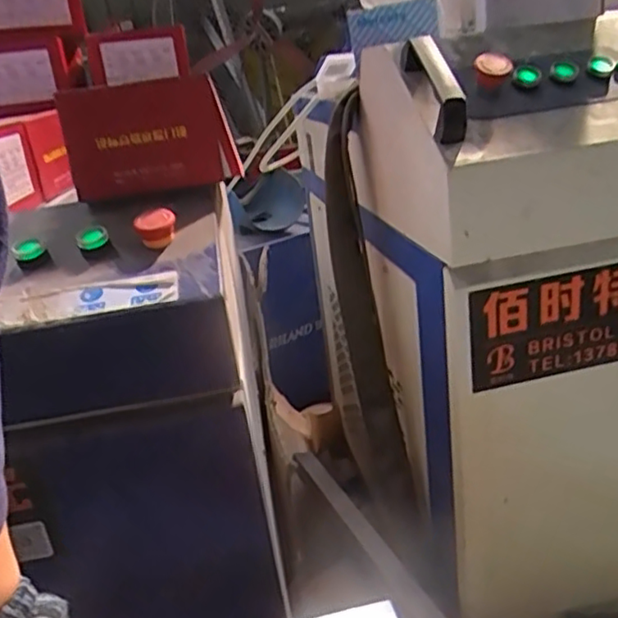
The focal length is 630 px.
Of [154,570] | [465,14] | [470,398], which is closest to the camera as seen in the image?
[154,570]

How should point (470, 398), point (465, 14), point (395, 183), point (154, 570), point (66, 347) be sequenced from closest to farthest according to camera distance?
point (66, 347) → point (154, 570) → point (470, 398) → point (395, 183) → point (465, 14)

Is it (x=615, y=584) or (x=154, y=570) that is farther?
(x=615, y=584)

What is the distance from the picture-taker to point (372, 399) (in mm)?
882

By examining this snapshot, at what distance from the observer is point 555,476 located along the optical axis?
75.8 centimetres

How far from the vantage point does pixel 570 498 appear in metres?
0.772

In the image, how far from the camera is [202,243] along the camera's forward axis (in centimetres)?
58.2

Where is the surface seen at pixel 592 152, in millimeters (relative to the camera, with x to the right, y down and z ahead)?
(278, -154, 623)

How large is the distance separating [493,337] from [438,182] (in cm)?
17.1

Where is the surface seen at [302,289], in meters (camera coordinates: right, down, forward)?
(-0.015, -0.048, 1.585)

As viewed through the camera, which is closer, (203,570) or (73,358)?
(73,358)

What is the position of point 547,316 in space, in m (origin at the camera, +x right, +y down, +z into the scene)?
(0.251, 0.008, 0.667)

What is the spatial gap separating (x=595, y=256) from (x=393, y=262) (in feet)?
0.800

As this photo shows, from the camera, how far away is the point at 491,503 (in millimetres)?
742

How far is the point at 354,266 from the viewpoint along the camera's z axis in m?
0.853

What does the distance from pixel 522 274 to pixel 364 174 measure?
11.86 inches

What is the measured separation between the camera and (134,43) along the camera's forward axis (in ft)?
3.108

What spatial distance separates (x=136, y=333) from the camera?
21.07 inches

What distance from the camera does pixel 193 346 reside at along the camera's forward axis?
547 mm

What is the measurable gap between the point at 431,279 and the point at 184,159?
0.285 metres

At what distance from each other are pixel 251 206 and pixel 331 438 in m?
0.665

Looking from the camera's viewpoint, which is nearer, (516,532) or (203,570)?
(203,570)

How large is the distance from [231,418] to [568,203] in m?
0.410
